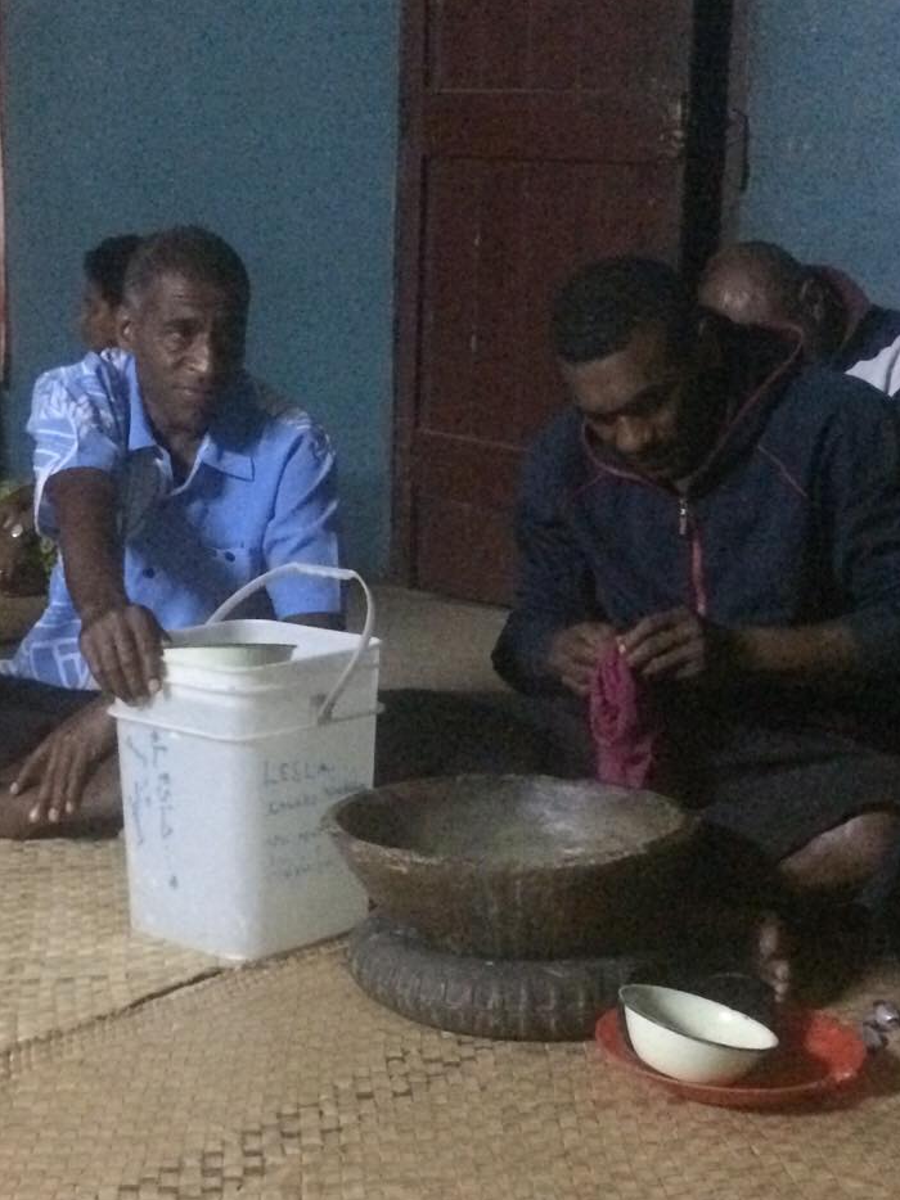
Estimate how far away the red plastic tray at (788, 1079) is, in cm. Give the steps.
Edge pixels: (599, 1050), (873, 1050)
Physical span ≈ 29.8 cm
Span in the image = 873 - 599 = 274 px
Focal length ≈ 2090 px
Distance = focal length · physical span / span in the image = 2090 · 29.8 / 274 = 227.3 cm
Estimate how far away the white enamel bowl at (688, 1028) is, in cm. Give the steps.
Edge pixels: (620, 1001), (777, 1048)
Physical span ≈ 17.6 cm
Span in the image = √((777 - 620)² + (1048 - 1001)²) = 164 px
Distance = focal length · physical span / span in the image = 2090 · 17.6 / 164 = 224.3 cm
